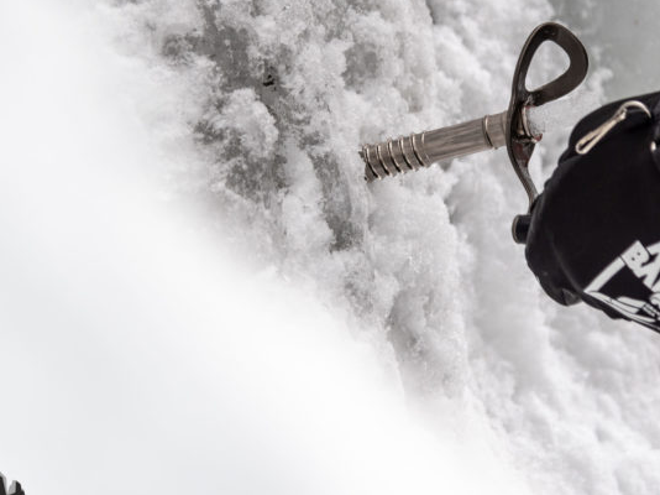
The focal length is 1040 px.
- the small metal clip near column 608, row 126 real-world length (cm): 4
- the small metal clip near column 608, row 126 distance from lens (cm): 52
